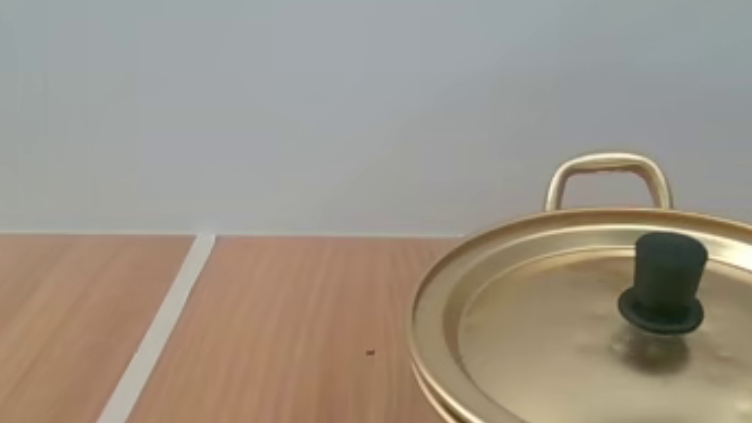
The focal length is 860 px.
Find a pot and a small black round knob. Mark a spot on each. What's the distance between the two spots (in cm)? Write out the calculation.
Pot: at (674, 393), depth ≈ 25.5 cm
Small black round knob: at (661, 305), depth ≈ 27.7 cm
Difference across the image ≈ 2.7 cm
Depth difference = 27.7 - 25.5 = 2.2 cm
Total distance = √(difference across the image² + depth difference²) = √(2.7² + 2.2²) = 3.5 cm
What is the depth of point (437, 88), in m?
0.456
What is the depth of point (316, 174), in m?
0.486
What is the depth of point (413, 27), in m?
0.439
